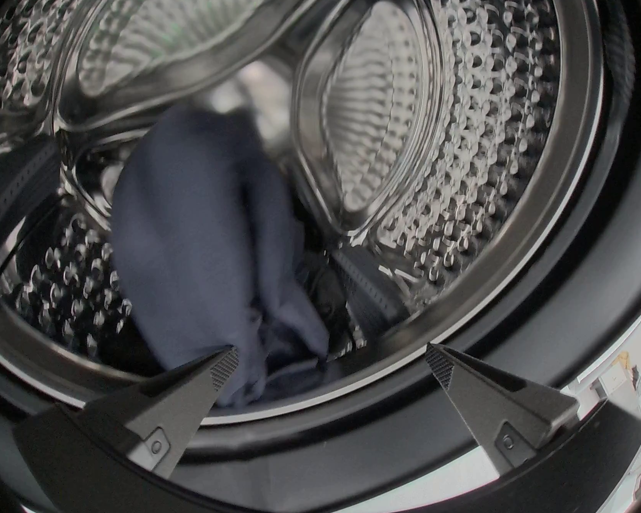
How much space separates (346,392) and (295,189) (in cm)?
22.0

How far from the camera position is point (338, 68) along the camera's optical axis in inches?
5.98

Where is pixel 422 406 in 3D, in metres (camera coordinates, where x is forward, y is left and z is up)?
(0.106, -0.067, -0.102)

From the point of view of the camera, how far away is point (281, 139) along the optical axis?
195mm

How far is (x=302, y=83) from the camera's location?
0.15 metres

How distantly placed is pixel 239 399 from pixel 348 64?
1.008 feet

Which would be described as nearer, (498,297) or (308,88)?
(498,297)

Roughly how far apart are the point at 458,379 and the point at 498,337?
6.4 cm

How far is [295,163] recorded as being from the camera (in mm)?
217

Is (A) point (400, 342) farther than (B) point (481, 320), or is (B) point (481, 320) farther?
(A) point (400, 342)

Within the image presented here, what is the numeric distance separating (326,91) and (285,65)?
0.05 metres

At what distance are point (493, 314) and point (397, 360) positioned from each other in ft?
0.24

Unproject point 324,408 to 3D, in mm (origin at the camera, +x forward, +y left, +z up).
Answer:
(118, -2, -104)

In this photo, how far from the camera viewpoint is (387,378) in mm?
124

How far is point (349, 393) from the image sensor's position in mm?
123

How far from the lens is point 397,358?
0.13 meters

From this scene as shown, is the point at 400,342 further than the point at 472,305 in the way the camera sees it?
Yes

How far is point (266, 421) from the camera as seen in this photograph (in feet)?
0.36

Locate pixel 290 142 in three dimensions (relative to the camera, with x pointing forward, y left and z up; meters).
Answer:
(0.199, 0.034, 0.125)

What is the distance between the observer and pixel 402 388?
11.7 cm
